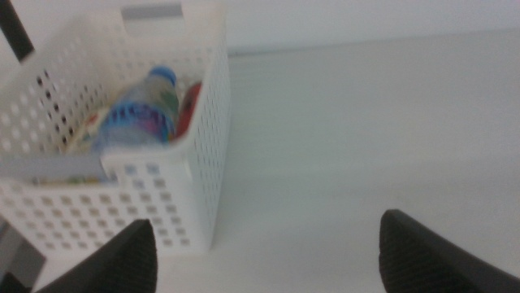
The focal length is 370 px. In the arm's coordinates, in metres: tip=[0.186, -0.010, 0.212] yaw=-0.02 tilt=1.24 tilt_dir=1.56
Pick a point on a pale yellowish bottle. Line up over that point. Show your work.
Pale yellowish bottle: at (81, 134)
Where the gripper would land: below the picture
Error right in the picture ≈ -0.217 m
Error up in the picture ≈ 0.265 m
Picture right, in the arm's axes = (cos(yaw), sin(yaw)) = (cos(-0.02), sin(-0.02)) = (1.000, -0.020)
Picture up, in the arm's axes = (-sin(yaw), cos(yaw)) = (0.020, 1.000)
Move = error right * picture right + error up * picture up = -0.217 * (1.000, -0.020) + 0.265 * (0.020, 1.000) = (-0.212, 0.269) m
Goal = tip + move = (0.186, -0.010) + (-0.212, 0.269) = (-0.026, 0.259) m
Distance to move = sqrt((-0.212)^2 + 0.269^2) = 0.342 m
Lined up to begin with (within 0.02 m)? 0.342 >= 0.02, so no
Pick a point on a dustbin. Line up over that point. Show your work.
Dustbin: at (207, 154)
Where the gripper would land: below the picture
Error right in the picture ≈ -0.058 m
Error up in the picture ≈ 0.178 m
Picture right, in the arm's axes = (cos(yaw), sin(yaw)) = (cos(-0.02), sin(-0.02)) = (1.000, -0.020)
Picture up, in the arm's axes = (-sin(yaw), cos(yaw)) = (0.020, 1.000)
Move = error right * picture right + error up * picture up = -0.058 * (1.000, -0.020) + 0.178 * (0.020, 1.000) = (-0.054, 0.179) m
Goal = tip + move = (0.186, -0.010) + (-0.054, 0.179) = (0.132, 0.169) m
Distance to move = sqrt((-0.054)^2 + 0.179^2) = 0.187 m
Lined up to begin with (within 0.02 m)? 0.187 >= 0.02, so no
